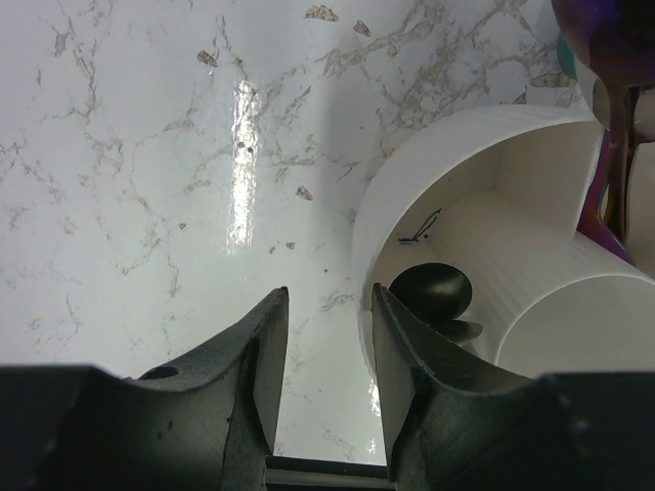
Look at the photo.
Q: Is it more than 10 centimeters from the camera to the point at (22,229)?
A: Yes.
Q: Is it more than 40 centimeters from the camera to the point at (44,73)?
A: No.
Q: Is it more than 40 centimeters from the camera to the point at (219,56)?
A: No.
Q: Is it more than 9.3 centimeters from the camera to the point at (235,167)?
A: Yes.
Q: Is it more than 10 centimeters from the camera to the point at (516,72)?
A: Yes.
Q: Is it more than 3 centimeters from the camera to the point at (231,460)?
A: Yes.
